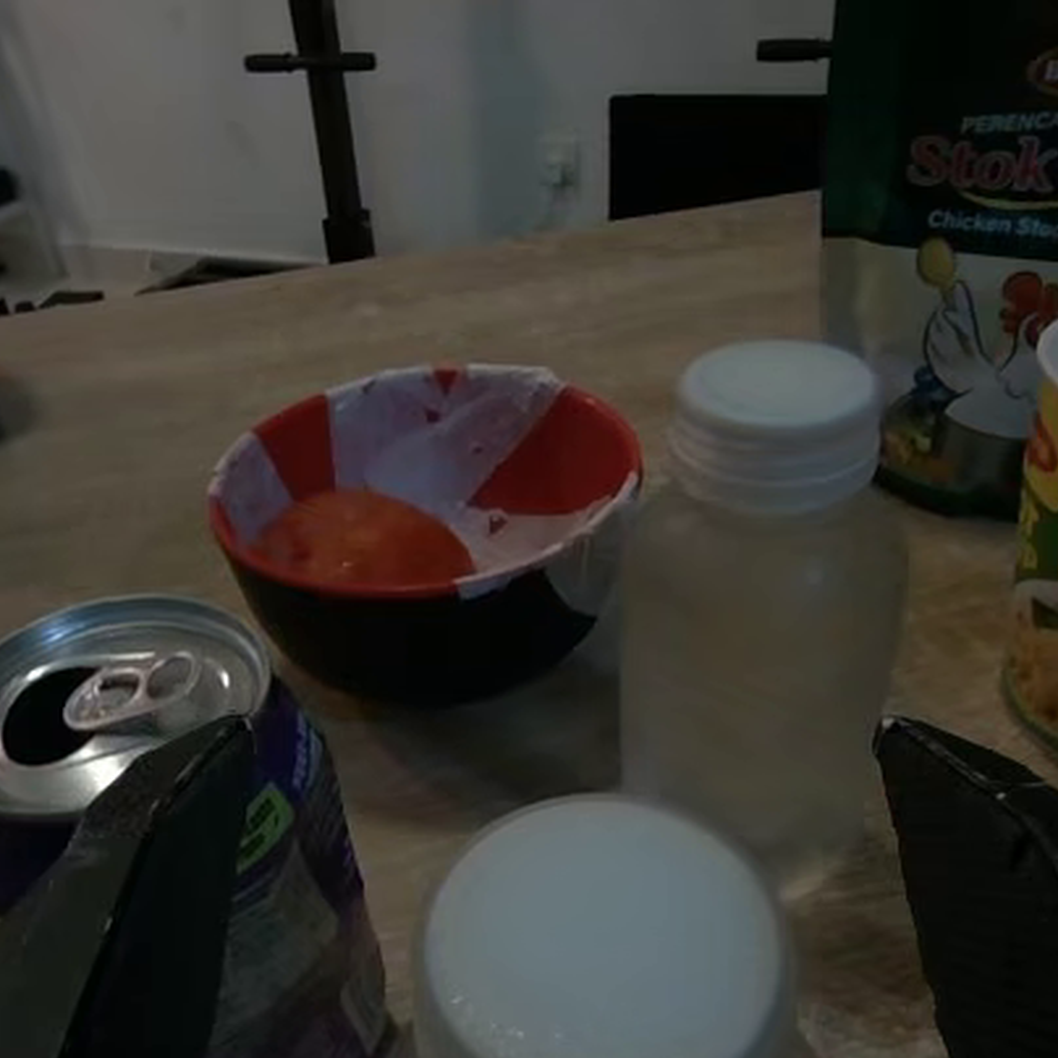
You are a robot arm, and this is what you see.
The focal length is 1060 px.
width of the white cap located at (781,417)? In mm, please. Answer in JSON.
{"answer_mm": 38}
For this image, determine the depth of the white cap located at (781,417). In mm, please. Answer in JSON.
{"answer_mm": 190}
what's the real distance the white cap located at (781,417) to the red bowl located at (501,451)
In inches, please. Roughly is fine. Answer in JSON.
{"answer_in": 7}
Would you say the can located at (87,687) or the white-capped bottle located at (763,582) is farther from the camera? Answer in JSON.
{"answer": "white-capped bottle"}
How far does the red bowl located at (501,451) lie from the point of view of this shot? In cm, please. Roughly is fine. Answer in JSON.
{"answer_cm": 35}
